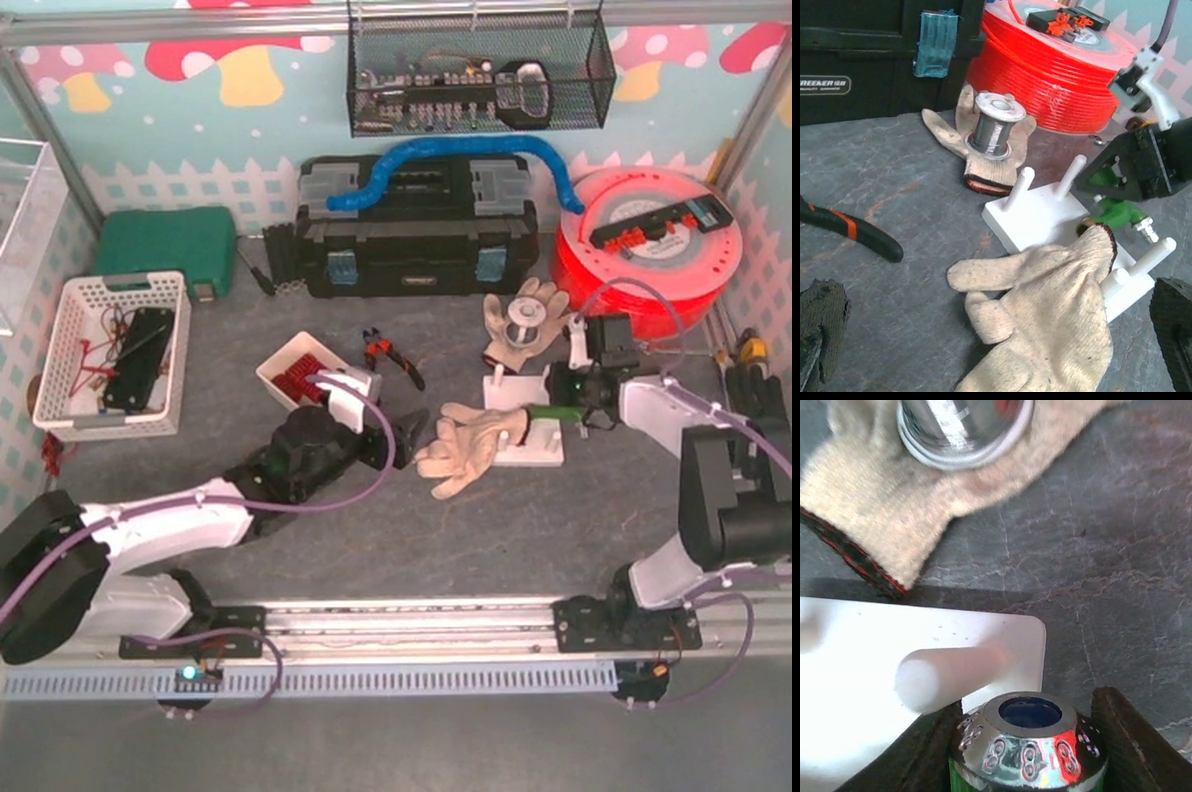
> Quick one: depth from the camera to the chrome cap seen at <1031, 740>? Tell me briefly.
Maybe 6.9 cm.
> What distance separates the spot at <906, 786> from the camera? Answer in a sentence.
It's 5.3 cm away.
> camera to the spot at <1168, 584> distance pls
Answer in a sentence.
Its depth is about 12.7 cm.
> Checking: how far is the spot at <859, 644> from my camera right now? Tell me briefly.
Estimated at 13.6 cm.
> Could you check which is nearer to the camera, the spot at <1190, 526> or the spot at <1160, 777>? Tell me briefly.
the spot at <1160, 777>
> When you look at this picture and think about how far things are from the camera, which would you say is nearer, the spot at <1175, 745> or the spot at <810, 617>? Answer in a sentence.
The closer one is the spot at <1175, 745>.
